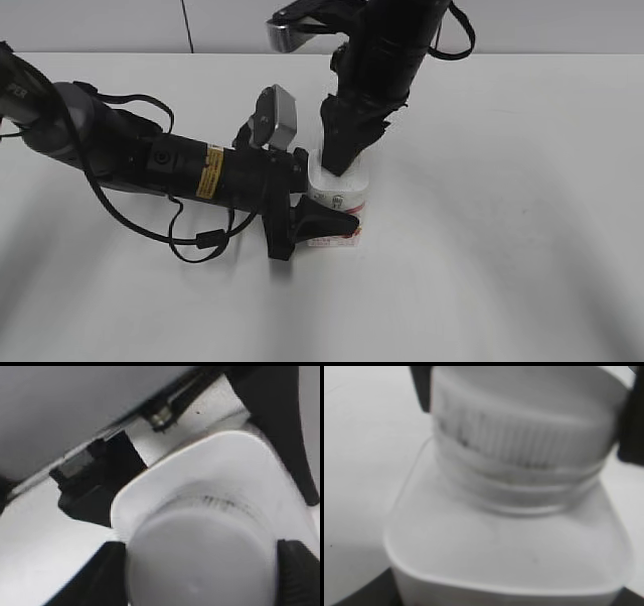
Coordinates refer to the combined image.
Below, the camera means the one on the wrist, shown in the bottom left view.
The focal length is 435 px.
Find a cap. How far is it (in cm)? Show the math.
Position in the image: (199, 585)
Opposite edges: (127, 573), (275, 573)
Size in pixels = 275 - 127 = 148 px
Actual size ~ 3.4 cm
Depth = focal length * actual size / size in pixels = 435 * 3.4 / 148 = 10.0 cm
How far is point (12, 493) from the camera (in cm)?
16.4
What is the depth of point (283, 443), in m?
0.151
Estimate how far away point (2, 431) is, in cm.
6.7
